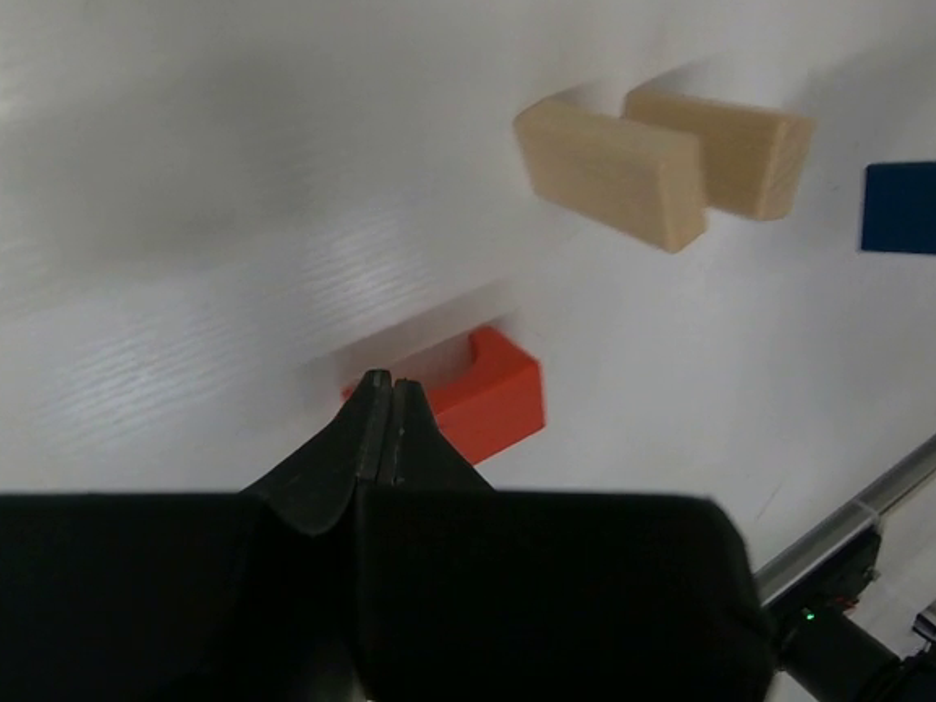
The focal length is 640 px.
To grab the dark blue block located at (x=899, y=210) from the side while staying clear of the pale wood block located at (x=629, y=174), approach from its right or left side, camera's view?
right
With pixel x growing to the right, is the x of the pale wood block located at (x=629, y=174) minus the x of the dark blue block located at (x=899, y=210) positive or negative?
negative
